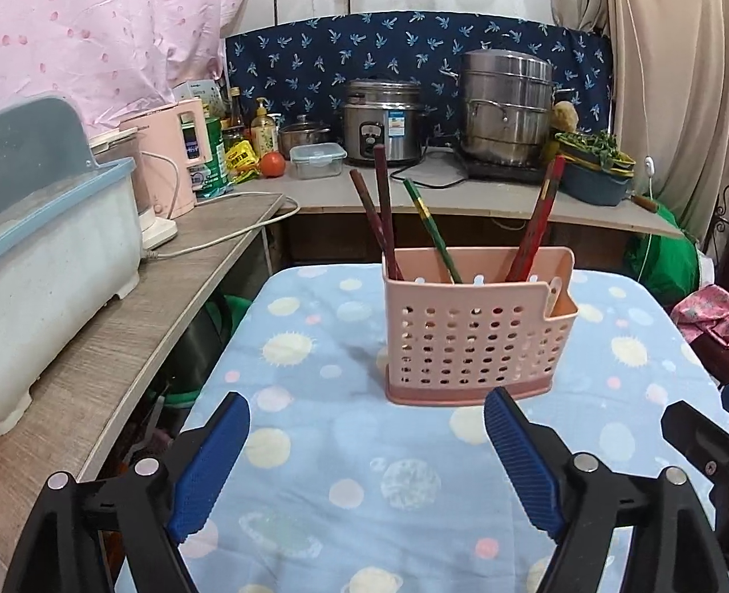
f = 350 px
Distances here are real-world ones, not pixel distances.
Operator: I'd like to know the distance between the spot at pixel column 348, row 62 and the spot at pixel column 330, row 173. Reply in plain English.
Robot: Around 50.1 centimetres.
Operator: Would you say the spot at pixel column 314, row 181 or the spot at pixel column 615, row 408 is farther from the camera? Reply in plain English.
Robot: The spot at pixel column 314, row 181, I'd say.
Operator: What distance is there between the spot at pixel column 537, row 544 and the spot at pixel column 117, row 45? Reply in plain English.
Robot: Straight line: 109.3 centimetres.
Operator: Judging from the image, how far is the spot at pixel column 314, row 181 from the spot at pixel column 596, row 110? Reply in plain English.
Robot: roughly 101.7 centimetres
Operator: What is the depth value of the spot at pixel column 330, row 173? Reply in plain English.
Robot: That's 91.4 centimetres.
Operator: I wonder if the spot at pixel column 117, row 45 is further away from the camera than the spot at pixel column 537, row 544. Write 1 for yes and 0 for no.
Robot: 1
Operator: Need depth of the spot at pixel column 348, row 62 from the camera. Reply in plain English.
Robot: 103.3 centimetres or so.
